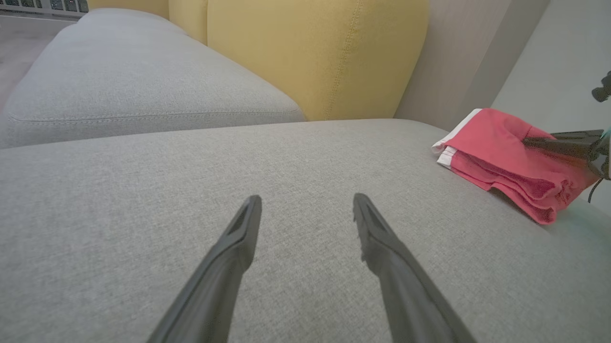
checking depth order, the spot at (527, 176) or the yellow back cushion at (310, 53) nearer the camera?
The spot at (527, 176).
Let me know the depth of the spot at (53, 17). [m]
2.365 meters.
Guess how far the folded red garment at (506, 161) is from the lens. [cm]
27.1 centimeters.
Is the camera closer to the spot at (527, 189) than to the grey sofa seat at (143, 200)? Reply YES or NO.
NO.
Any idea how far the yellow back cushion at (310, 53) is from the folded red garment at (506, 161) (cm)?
50.0 centimeters.
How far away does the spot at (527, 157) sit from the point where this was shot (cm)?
26.9 centimeters.
